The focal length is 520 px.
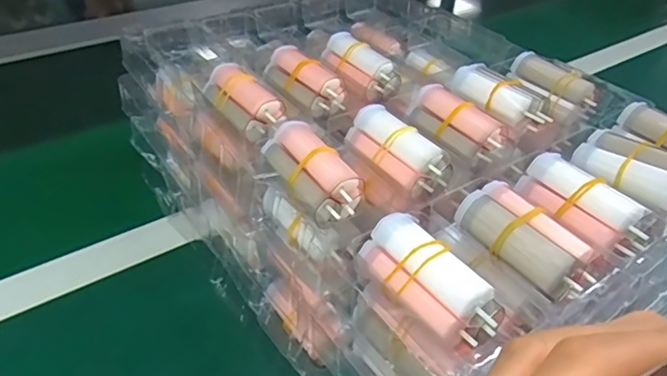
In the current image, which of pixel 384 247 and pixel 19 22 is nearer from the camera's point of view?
pixel 384 247

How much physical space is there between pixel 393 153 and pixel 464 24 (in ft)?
0.785

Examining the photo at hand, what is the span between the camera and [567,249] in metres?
0.244

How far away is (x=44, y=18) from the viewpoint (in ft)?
3.401

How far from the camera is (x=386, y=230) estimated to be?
24.9cm

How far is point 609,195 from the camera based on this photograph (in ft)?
0.881

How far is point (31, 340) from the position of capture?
1.139 ft

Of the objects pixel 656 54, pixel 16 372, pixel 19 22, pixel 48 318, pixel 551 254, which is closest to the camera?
pixel 551 254

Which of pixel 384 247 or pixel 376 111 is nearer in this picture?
pixel 384 247

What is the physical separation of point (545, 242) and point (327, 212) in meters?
0.111

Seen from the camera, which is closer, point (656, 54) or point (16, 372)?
point (16, 372)

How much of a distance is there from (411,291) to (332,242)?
75 mm

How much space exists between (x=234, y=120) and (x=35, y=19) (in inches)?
36.03

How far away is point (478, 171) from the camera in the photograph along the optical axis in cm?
33.7

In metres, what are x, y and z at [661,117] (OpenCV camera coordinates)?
(0.210, -0.045, 0.330)

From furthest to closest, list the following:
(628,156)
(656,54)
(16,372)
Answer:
(656,54) > (16,372) > (628,156)

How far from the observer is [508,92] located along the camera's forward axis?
354 mm

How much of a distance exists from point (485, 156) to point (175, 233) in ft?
0.832

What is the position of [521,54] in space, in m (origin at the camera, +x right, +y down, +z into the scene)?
(0.148, -0.105, 0.407)

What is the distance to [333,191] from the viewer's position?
0.278 meters

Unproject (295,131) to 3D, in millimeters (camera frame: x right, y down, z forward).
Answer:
(-22, -33, 305)

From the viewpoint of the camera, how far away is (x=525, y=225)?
0.250 meters
